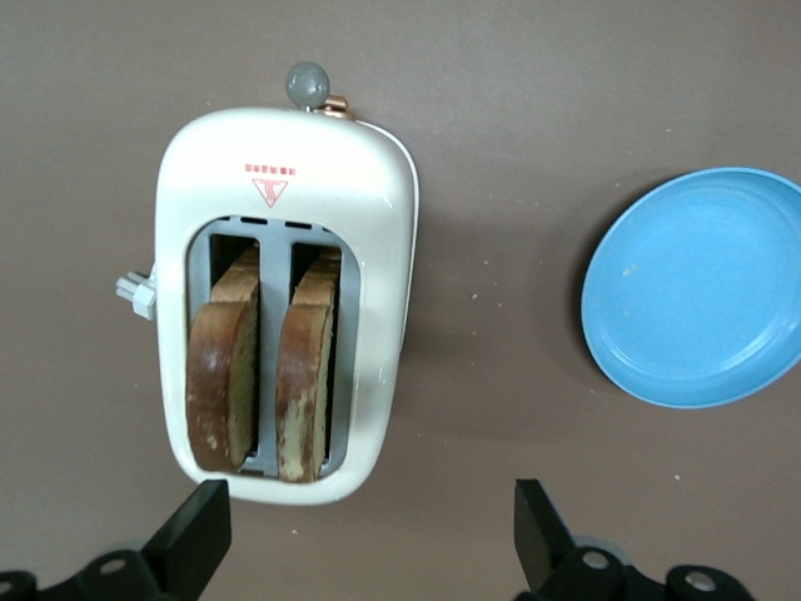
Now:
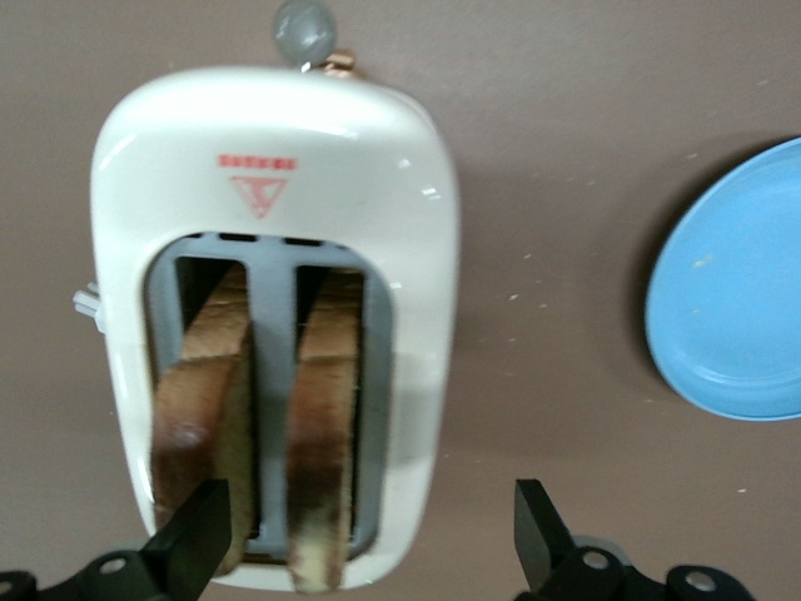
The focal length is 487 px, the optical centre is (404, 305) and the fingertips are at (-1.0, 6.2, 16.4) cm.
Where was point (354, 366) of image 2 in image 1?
[331, 315]
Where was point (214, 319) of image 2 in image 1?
[234, 278]
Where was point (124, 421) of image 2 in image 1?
[164, 355]
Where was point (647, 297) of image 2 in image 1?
[583, 299]
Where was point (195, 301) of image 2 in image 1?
[220, 270]
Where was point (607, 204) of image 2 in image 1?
[549, 221]
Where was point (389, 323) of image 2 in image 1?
[358, 286]
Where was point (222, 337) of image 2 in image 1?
[239, 289]
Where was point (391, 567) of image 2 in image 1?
[356, 487]
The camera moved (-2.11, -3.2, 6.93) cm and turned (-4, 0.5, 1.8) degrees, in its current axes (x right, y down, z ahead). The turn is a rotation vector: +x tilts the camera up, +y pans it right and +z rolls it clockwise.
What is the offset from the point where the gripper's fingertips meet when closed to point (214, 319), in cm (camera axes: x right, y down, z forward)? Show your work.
Same point in image 1: (234, 278)
Lens distortion: small
Without the rotation = (234, 278) rotated by (4, -0.5, -1.8) degrees = (227, 249)
Parallax in y = 249 - 319 = -70 px
Pixels from centre = 249 - 305 = -56 px
Depth = (focal length × move down - pixels from centre × move ahead) / parallax = (487 × (-3.2) - (-56) × 6.93) / (-70) = (-1558.4 - (-388.08)) / (-70) = -1170.32 / (-70) = 16.7 cm
Right of the camera = (x - centre x) × depth / focal length = (214 - 404) × 16.7 / 487 = -6.5 cm
Down from the camera = (y - centre y) × depth / focal length = (319 - 305) × 16.7 / 487 = 0.5 cm
From the fingertips = (right, down, depth) - fingertips = (-6.5, 0.5, 16.7) - (-1.0, 6.2, 16.4) = (-5.5, -5.7, 0.3) cm
Between the fingers? no
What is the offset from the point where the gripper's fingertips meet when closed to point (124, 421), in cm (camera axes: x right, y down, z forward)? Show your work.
Same point in image 1: (164, 355)
Lens distortion: small
Without the rotation = (164, 355) rotated by (4, -0.5, -1.8) degrees = (161, 329)
Parallax in y = 329 - 421 = -92 px
Pixels from centre = 329 - 305 = 24 px
Depth = (focal length × move down - pixels from centre × move ahead) / parallax = (487 × (-3.2) - 24 × 6.93) / (-92) = (-1558.4 - 166.32) / (-92) = -1724.72 / (-92) = 18.7 cm
Right of the camera = (x - centre x) × depth / focal length = (124 - 404) × 18.7 / 487 = -10.8 cm
Down from the camera = (y - centre y) × depth / focal length = (421 - 305) × 18.7 / 487 = 4.5 cm
From the fingertips = (right, down, depth) - fingertips = (-10.8, 4.5, 18.7) - (-1.0, 6.2, 16.4) = (-9.8, -1.7, 2.3) cm
Between the fingers? no
